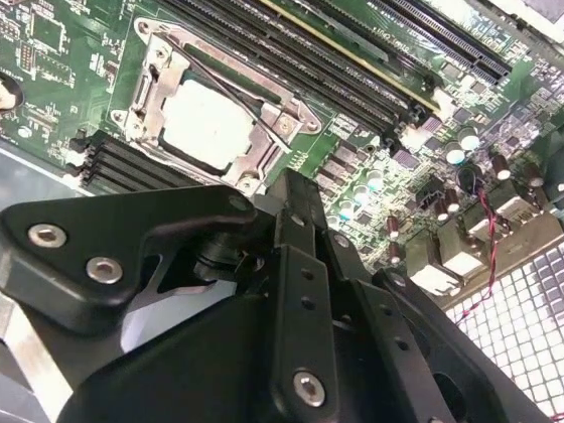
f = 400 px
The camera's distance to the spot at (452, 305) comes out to 22.7 centimetres.
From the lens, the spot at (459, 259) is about 21.5 centimetres away.
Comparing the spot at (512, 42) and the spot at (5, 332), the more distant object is the spot at (512, 42).
